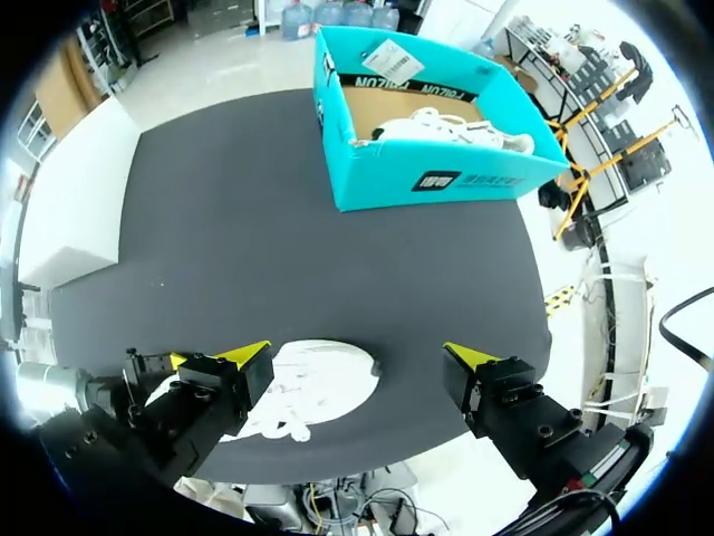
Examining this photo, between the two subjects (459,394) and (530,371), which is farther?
(459,394)

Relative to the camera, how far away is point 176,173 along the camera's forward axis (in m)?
0.30

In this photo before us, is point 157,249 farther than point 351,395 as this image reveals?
Yes

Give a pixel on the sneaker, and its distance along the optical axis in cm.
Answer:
(307, 395), 22.0 cm

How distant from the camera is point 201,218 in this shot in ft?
0.98

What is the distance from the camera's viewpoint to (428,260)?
1.140ft

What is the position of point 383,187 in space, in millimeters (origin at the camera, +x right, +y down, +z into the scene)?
(30, -96, 285)

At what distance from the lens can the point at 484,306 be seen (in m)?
0.35

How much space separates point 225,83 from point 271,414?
2.11 m

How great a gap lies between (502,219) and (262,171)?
1.442 feet

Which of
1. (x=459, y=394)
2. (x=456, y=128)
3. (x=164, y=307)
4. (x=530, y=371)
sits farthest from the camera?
(x=456, y=128)

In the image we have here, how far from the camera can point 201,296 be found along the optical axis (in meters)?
0.28

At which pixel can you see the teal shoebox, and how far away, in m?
(441, 168), 0.252 m

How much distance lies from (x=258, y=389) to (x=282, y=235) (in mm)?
253

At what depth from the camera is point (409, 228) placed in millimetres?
352

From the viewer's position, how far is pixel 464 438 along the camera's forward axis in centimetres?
100.5

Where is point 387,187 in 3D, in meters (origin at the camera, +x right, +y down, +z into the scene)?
(0.036, -0.096, 0.285)

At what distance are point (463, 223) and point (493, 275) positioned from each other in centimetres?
10.5

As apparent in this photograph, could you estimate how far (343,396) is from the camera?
0.778 feet
